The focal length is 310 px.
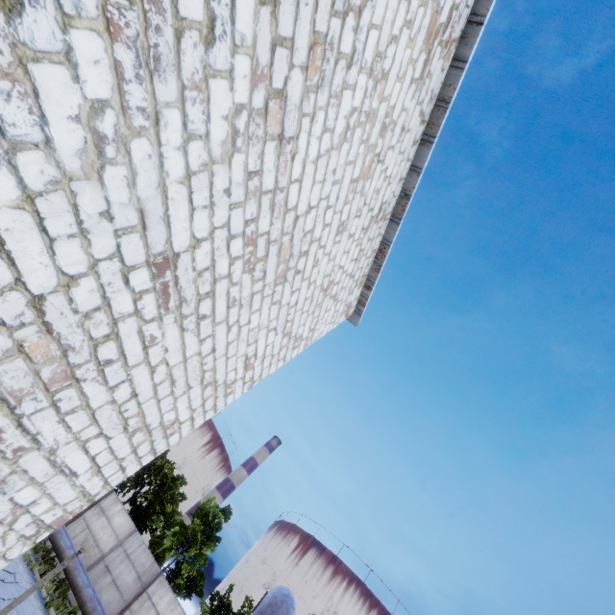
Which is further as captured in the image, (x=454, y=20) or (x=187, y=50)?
(x=454, y=20)

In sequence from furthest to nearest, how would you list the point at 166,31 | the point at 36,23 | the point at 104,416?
the point at 104,416
the point at 166,31
the point at 36,23

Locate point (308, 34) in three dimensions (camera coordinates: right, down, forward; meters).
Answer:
(0.01, -2.81, 3.16)

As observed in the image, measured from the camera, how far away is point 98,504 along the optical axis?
1888 centimetres

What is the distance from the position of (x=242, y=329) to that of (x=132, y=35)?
3.95m

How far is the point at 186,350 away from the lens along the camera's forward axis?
4.56 m

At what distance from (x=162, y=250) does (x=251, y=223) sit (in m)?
1.22

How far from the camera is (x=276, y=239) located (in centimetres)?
466

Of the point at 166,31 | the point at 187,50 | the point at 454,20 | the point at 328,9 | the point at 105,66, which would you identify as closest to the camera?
the point at 105,66

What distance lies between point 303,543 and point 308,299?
3518 inches

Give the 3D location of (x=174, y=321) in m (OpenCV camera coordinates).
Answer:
(-1.75, 0.18, 4.04)

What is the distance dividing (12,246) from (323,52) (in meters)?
3.54

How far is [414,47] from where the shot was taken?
4539 millimetres

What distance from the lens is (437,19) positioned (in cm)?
457

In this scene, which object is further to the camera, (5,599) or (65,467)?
(5,599)

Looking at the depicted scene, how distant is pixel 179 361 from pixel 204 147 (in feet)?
9.79

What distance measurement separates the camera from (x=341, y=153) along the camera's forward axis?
15.3 feet

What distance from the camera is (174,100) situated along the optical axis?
2.58m

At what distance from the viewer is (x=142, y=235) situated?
120 inches

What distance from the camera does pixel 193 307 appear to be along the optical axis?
4.16 meters

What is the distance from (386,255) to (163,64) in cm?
642

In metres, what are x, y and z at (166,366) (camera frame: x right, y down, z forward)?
(-2.03, 0.85, 4.43)

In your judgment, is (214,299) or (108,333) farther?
(214,299)
